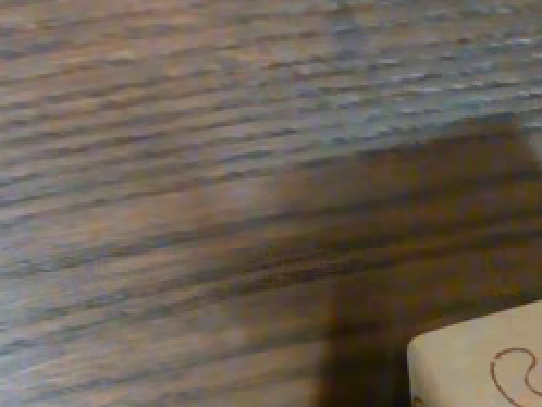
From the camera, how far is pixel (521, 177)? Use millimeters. 81 millimeters
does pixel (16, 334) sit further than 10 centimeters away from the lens no
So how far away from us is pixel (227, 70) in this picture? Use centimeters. 7.1 centimeters
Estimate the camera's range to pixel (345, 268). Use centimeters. 8.2 centimeters
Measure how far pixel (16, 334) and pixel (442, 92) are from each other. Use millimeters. 53 millimeters
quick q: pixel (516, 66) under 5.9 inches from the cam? yes
